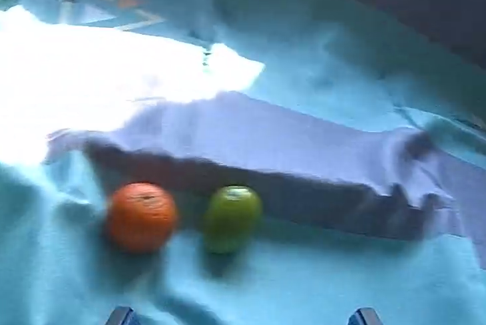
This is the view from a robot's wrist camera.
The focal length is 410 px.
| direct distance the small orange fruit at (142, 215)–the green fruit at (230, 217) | 5.5 centimeters |
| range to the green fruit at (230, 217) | 24.9 centimeters |
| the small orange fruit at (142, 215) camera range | 22.3 centimeters |
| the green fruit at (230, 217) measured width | 3.6 centimeters |
